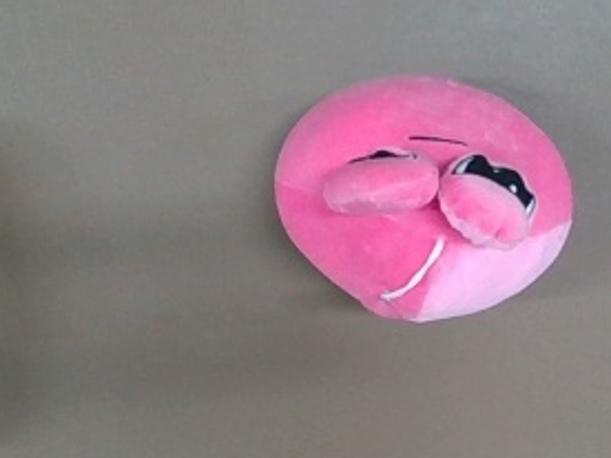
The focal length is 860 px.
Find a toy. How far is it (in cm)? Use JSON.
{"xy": [430, 198], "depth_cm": 45.7}
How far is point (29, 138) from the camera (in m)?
0.632
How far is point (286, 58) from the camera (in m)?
0.616
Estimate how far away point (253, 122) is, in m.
0.625
